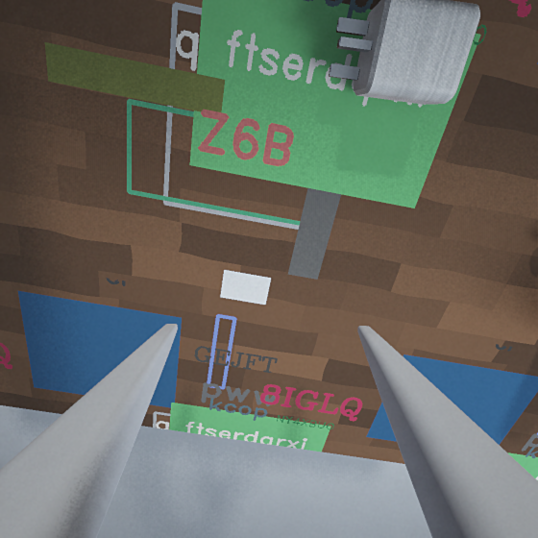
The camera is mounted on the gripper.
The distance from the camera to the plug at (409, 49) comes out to 16.4 cm.
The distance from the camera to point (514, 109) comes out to 21.2 cm.
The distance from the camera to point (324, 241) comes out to 25.3 cm.
